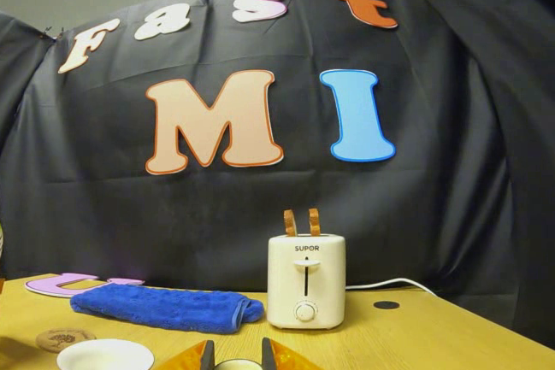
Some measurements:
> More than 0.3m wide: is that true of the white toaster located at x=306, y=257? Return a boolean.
False
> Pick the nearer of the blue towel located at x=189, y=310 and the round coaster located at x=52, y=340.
round coaster
